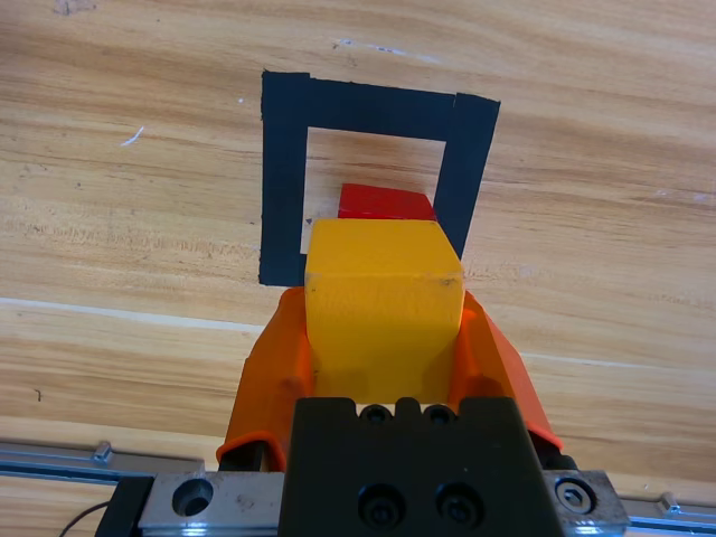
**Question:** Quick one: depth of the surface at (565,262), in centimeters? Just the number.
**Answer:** 22

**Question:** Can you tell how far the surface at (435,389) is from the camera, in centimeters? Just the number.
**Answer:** 13

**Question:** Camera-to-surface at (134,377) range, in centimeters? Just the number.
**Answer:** 26

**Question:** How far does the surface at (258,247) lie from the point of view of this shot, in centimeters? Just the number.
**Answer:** 22

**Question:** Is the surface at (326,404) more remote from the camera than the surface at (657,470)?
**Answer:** No

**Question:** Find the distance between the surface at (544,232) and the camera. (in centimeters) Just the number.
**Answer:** 22

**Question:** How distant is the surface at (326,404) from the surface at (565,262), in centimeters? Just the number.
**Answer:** 18

